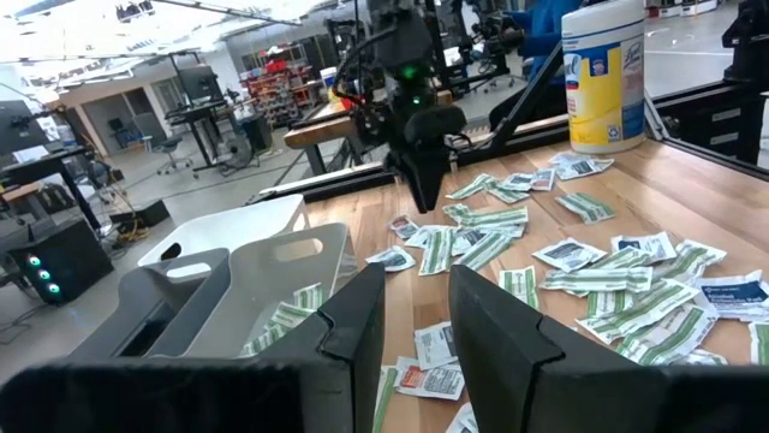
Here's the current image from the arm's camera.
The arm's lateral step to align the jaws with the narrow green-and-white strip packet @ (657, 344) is 7.3 inches to the right.
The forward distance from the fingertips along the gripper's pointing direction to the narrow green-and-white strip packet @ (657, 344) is 5.4 inches.
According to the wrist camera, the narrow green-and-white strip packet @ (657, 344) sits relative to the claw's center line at 4.9 inches down.
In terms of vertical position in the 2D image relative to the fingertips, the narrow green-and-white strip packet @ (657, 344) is further down.
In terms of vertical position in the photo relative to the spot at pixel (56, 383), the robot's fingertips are further up.
